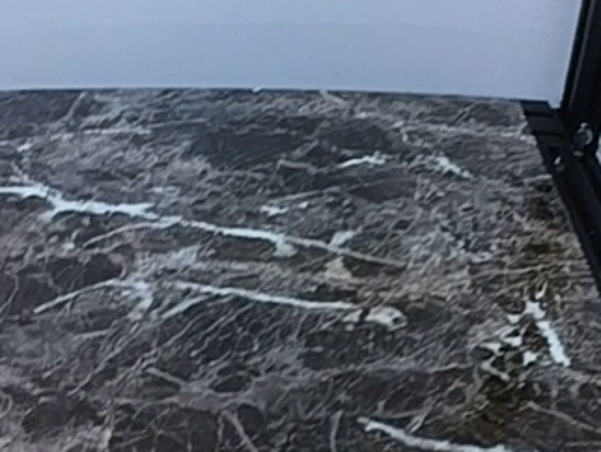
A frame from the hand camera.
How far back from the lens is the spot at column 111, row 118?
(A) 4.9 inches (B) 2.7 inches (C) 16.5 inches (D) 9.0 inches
(C)
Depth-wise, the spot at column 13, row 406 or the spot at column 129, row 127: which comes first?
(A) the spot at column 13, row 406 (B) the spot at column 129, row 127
(A)
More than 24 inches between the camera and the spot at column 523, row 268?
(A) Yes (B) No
(B)
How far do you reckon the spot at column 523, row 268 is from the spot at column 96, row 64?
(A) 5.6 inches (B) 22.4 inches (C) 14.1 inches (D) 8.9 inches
(C)
